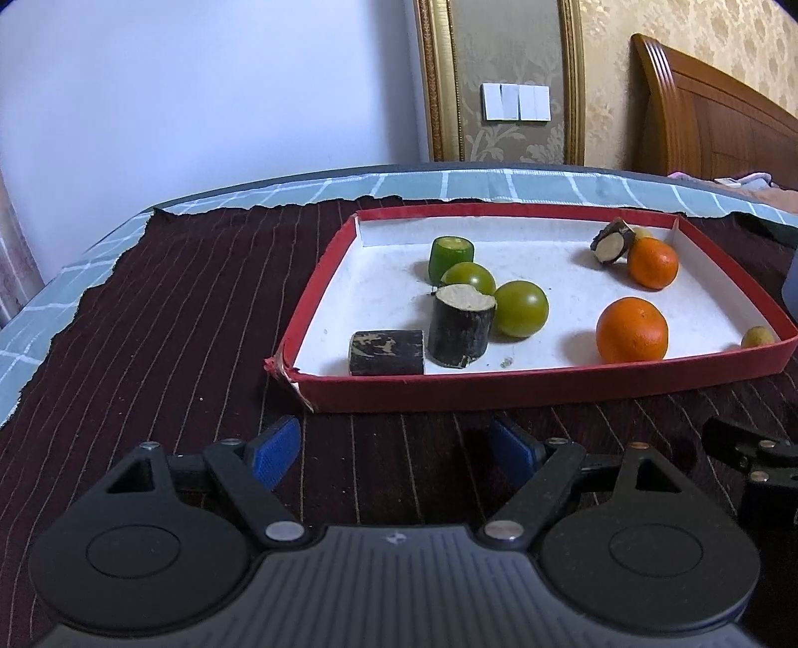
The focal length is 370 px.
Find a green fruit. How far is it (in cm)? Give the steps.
Position in the image: (522, 304)
Edges: (521, 280), (522, 337)
Span in pixels = sqrt((522 - 521)**2 + (337 - 280)**2) = 57 px
Physical span ~ 3.3 cm
Depth = focal length * physical span / span in pixels = 370 * 3.3 / 57 = 21.4 cm
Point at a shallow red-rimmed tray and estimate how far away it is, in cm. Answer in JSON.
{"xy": [347, 295], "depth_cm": 26.2}
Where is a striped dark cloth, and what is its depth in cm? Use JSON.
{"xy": [162, 352], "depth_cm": 24.2}
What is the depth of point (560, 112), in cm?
73.5
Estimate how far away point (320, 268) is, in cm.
23.5
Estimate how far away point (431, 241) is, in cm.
31.4
